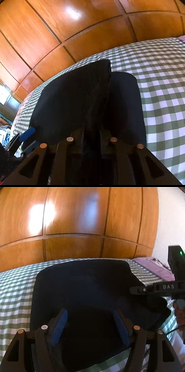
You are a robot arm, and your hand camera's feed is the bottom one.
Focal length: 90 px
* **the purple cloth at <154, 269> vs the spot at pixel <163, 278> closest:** spot at pixel <163, 278>
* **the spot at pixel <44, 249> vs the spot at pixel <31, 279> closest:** spot at pixel <31, 279>
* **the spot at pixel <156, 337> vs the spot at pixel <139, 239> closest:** spot at pixel <156, 337>
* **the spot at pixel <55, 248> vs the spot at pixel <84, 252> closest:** spot at pixel <55, 248>
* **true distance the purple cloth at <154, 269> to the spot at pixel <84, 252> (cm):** 49.4
